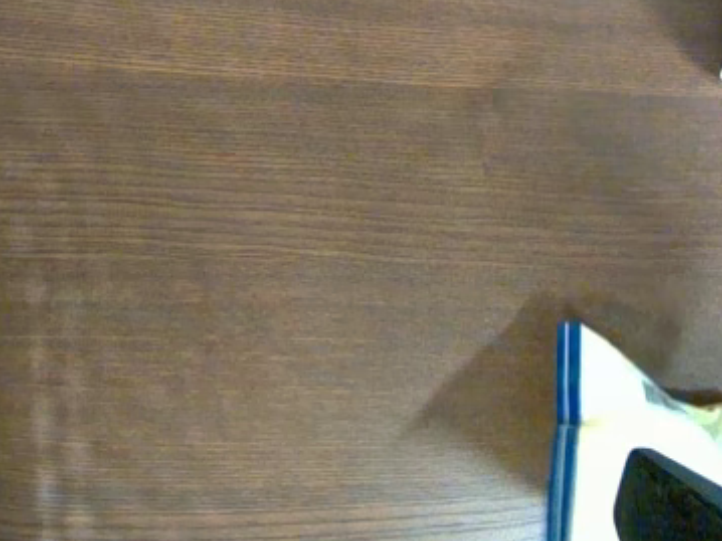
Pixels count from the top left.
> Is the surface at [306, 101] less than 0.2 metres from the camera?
no
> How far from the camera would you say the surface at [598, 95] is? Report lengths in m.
Looks like 0.405 metres.
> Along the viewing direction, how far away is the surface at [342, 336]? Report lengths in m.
0.378 metres, roughly.
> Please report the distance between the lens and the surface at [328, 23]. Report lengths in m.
I'd estimate 0.378 metres.
